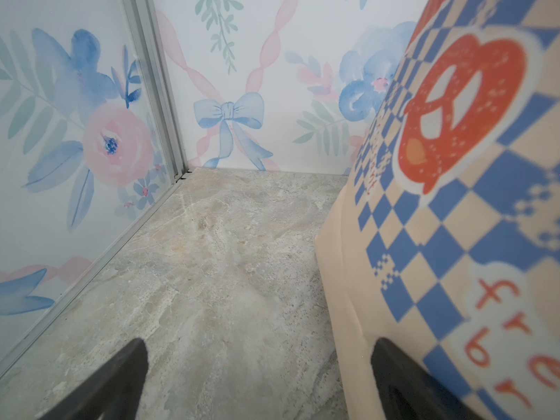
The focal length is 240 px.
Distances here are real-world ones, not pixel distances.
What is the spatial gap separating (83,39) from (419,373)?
0.464 m

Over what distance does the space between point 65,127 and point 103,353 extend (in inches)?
10.40

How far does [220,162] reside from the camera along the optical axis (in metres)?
0.514

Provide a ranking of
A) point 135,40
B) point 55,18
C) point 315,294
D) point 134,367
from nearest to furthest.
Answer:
point 134,367 → point 315,294 → point 55,18 → point 135,40

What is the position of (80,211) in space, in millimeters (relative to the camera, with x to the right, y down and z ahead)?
(-279, 2, 308)

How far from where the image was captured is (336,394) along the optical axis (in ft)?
0.566

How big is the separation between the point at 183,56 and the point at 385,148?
1.401 feet

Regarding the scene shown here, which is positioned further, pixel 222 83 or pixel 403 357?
pixel 222 83

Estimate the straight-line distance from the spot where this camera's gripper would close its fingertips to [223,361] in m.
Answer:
0.120

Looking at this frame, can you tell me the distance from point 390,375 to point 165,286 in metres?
0.232

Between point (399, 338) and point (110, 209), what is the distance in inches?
16.54

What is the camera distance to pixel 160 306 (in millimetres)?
227

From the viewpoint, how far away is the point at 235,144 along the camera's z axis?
0.489m

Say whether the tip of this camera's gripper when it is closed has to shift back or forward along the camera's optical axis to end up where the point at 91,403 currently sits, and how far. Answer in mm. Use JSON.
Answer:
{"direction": "back", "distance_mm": 34}

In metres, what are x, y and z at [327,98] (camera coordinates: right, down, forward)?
(0.082, -0.184, 0.425)

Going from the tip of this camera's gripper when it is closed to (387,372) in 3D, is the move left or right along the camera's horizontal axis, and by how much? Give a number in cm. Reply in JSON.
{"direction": "right", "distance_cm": 4.4}

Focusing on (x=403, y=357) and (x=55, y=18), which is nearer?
(x=403, y=357)

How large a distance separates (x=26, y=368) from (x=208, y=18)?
47.6 centimetres

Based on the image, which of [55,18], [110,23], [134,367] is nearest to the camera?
[134,367]

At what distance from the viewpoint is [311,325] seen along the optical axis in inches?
8.43

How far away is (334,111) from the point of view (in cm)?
43.4

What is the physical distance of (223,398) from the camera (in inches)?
6.59

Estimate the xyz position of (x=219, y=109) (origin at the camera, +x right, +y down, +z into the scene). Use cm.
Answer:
(-12.1, -18.5, 45.7)

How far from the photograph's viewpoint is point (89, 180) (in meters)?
0.322

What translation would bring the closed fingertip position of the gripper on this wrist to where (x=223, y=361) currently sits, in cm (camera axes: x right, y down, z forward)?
(-4.0, 6.4, 9.3)

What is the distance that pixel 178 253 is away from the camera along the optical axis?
0.934ft

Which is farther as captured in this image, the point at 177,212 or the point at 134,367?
the point at 177,212
